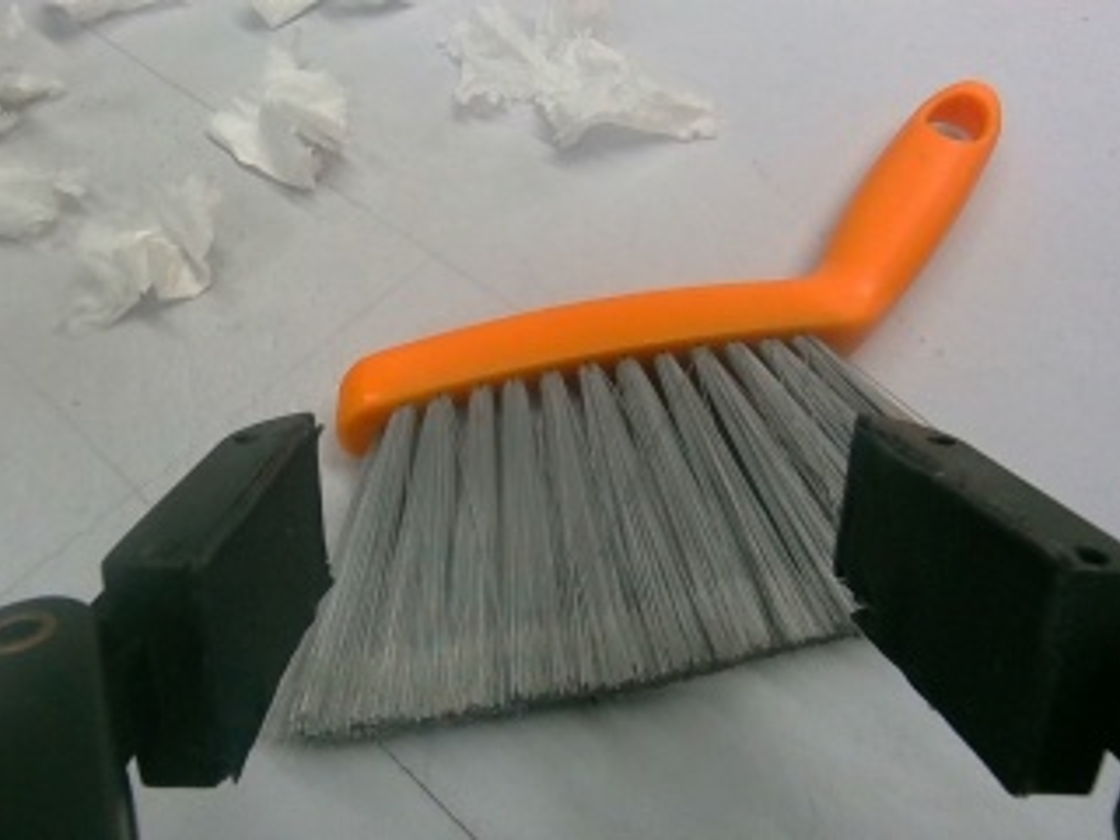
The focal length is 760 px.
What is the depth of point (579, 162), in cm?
21.7
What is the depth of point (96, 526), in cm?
15.6
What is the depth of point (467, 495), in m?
0.143
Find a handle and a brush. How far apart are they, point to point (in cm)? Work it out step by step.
Handle: pixel (908, 201), depth: about 18.6 cm
Brush: pixel (582, 551), depth: about 13.7 cm
Gap across the image: about 11.5 cm
Depth gap = 18.6 - 13.7 = 4.9 cm
Distance = sqrt(gap across the image^2 + depth gap^2) = sqrt(11.5^2 + 4.9^2) = 12.5 cm
